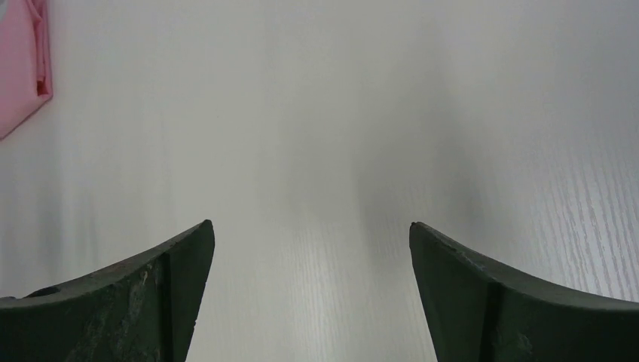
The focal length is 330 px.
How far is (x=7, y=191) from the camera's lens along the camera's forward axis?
1.876ft

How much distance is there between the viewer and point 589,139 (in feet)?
0.593

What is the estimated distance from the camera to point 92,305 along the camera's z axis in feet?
0.220

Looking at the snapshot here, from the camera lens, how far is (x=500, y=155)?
0.202 m

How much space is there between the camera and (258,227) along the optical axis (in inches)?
11.46

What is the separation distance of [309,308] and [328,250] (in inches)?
2.00

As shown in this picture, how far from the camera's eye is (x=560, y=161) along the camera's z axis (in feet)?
0.613

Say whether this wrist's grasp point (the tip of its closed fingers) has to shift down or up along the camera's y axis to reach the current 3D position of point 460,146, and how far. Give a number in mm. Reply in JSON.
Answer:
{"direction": "up", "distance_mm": 45}

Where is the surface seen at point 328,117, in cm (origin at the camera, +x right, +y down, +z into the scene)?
(0.7, -5.3, 26.4)

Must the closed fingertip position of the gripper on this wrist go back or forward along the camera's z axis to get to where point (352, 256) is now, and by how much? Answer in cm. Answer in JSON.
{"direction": "forward", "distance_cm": 9.7}

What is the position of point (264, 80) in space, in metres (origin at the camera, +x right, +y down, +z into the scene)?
(-0.050, -0.094, 0.298)

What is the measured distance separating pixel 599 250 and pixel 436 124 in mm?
116

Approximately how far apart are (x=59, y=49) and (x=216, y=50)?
358 mm

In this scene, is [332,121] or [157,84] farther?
[157,84]

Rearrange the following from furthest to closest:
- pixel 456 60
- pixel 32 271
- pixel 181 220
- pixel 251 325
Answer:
pixel 32 271, pixel 181 220, pixel 251 325, pixel 456 60

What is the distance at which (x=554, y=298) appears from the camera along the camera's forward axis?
67mm

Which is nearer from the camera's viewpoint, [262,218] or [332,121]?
[332,121]

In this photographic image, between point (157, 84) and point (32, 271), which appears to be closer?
point (157, 84)

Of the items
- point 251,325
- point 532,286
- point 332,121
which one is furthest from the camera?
point 251,325

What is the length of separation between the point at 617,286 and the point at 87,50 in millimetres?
624

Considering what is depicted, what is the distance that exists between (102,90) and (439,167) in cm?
44.7

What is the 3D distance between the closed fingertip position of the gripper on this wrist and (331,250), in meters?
0.111

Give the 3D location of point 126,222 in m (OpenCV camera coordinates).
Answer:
(-0.234, 0.048, 0.391)

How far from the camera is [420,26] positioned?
9.11 inches

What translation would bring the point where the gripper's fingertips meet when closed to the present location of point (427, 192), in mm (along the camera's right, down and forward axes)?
(78, -14, 73)

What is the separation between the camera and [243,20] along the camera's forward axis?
31.6cm

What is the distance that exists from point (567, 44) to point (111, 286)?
24.8cm
